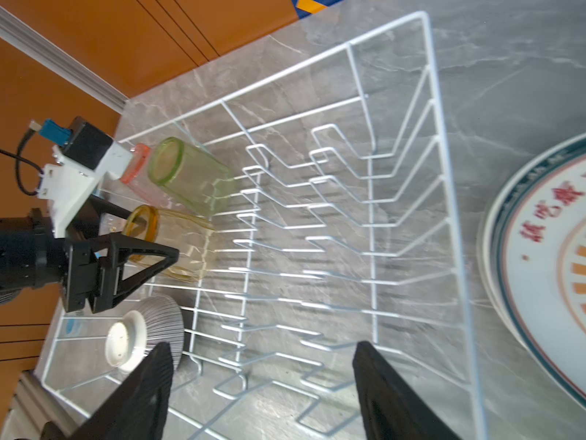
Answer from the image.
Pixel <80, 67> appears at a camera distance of 592mm.
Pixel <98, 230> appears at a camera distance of 220mm.
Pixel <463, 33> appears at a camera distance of 291mm.
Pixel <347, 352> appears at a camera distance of 257mm.
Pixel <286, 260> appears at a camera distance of 312mm.
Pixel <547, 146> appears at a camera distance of 234mm.
